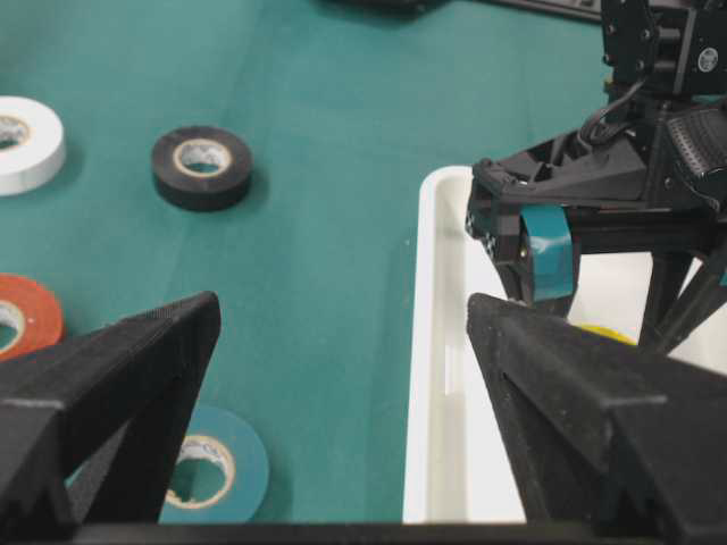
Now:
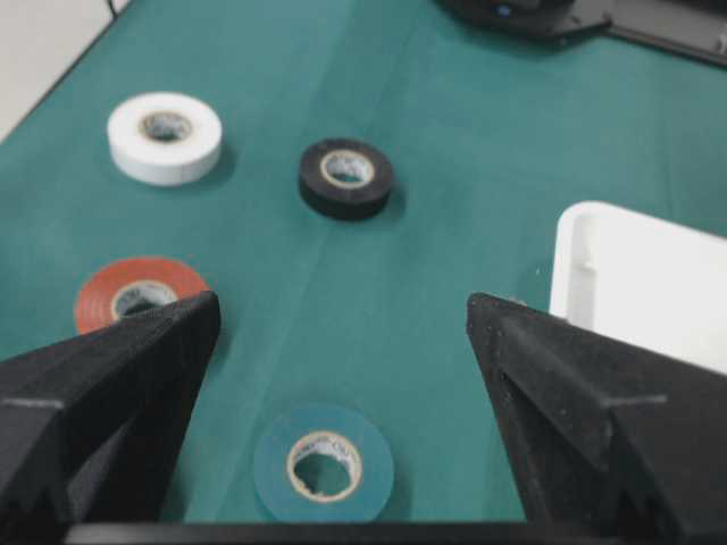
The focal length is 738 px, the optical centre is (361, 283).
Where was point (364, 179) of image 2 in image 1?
[222, 167]
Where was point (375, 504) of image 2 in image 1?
[249, 506]
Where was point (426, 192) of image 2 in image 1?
[289, 173]
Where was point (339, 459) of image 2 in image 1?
[213, 461]
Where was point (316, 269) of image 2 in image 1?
[177, 266]
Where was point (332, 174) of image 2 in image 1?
[187, 164]
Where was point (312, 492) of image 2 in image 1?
[183, 499]
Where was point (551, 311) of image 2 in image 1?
[417, 282]
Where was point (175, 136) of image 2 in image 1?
[13, 142]
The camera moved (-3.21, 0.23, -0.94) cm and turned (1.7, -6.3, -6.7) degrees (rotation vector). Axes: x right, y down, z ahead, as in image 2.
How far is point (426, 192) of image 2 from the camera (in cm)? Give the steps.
Match in image 1: (289, 173)
Lens distortion: small
Corrected for the turn = (289, 173) rotated by (-1.7, 6.3, 6.7) degrees = (382, 193)
Disparity in x = 382 − 426 = -44 px
Pixels from centre = 382 − 361 = 21 px
Depth = (focal length × move right − pixels from centre × move ahead) ÷ disparity = (738 × (-3.21) − 21 × (-0.94)) ÷ (-44) = (-2368.98 − (-19.74)) ÷ (-44) = -2349.24 ÷ (-44) = 53.4 cm
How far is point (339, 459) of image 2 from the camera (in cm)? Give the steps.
Match in image 1: (213, 461)
Lens distortion: small
Corrected for the turn = (213, 461) rotated by (-1.7, 6.3, 6.7) degrees = (274, 467)
Disparity in x = 274 − 339 = -65 px
Pixels from centre = 274 − 361 = -87 px
Depth = (focal length × move right − pixels from centre × move ahead) ÷ disparity = (738 × (-3.21) − (-87) × (-0.94)) ÷ (-65) = (-2368.98 − 81.78) ÷ (-65) = -2450.76 ÷ (-65) = 37.7 cm
